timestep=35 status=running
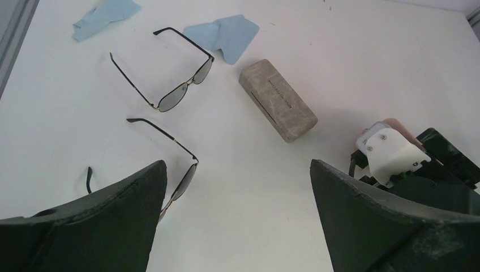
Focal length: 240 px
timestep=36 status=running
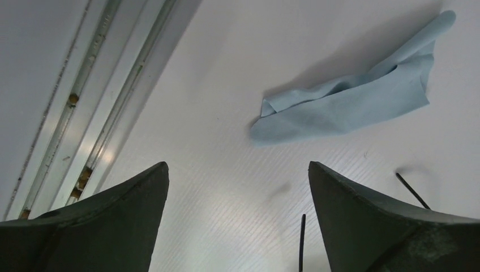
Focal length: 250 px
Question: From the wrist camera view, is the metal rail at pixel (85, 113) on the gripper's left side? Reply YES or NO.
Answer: YES.

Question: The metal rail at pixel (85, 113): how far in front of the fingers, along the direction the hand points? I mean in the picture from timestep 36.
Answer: Roughly 6.8 centimeters.

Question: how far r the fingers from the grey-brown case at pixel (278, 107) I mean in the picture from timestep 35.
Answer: The fingertips are 29.7 centimeters from the grey-brown case at pixel (278, 107).

